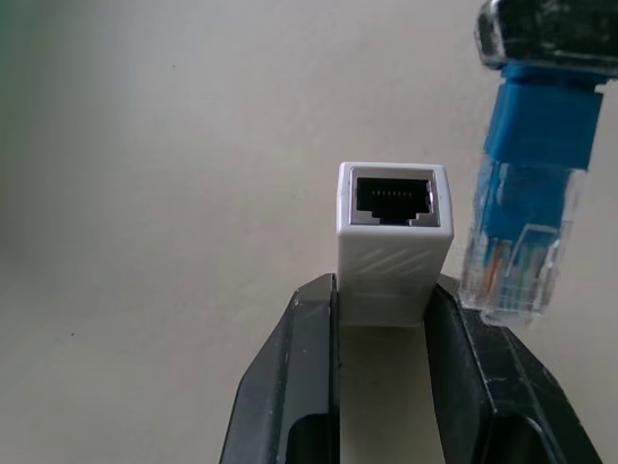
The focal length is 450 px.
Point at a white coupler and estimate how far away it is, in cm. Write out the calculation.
Pixel: (391, 242)
Opposite edges: (338, 244), (450, 244)
Apparent size = 450 − 338 = 112 px
True size ≈ 1.9 cm
Distance = focal length × true size ÷ apparent size = 450 × 1.9 ÷ 112 = 7.6 cm
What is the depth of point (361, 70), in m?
0.14
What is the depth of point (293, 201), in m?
0.12
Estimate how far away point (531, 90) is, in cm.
5.3
